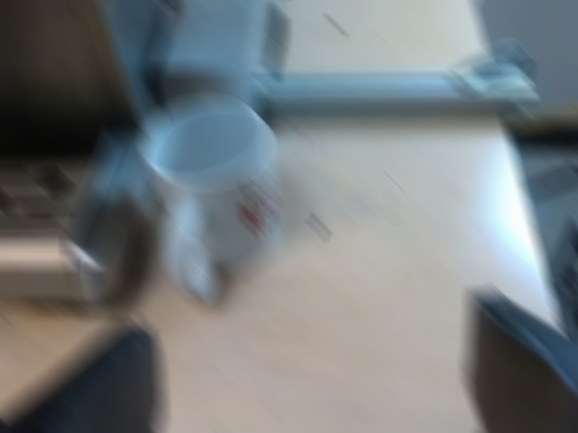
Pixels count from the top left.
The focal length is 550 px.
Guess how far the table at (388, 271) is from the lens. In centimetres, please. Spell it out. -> Forty-one centimetres
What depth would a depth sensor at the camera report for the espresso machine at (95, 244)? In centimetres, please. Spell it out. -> Thirty-seven centimetres
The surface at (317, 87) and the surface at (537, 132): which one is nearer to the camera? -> The surface at (317, 87)
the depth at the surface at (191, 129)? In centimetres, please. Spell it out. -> Thirty-nine centimetres
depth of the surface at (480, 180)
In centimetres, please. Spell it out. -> Forty-seven centimetres
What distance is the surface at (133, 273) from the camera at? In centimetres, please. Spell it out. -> Forty-two centimetres
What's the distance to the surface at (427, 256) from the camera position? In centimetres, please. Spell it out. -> Forty-two centimetres
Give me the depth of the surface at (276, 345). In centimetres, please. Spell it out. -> Thirty-seven centimetres
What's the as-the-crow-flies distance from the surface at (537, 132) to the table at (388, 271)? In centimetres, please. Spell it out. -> One hundred thirty-eight centimetres
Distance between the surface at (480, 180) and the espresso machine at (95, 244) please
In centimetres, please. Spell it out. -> Thirty-one centimetres
